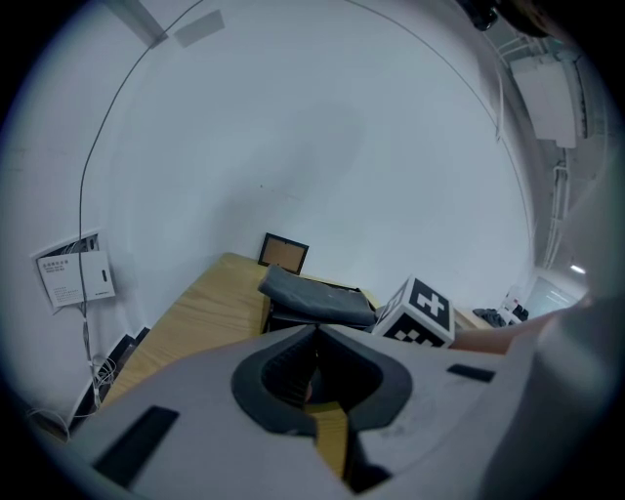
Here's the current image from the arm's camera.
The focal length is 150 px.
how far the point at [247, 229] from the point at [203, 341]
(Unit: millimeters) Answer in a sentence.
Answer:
The segment joining the point at [247, 229] and the point at [203, 341] has a length of 355 millimeters.
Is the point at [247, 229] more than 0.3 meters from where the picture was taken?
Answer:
Yes.
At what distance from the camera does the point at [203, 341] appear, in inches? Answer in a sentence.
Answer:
Along the camera's viewing axis, the point at [203, 341] is 7.1 inches out.
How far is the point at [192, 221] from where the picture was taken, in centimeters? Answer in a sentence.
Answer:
Along the camera's viewing axis, the point at [192, 221] is 41.8 centimeters out.
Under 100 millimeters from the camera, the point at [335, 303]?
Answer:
No.
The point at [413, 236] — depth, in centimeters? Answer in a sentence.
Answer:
In this image, the depth of the point at [413, 236] is roughly 56.1 centimeters.
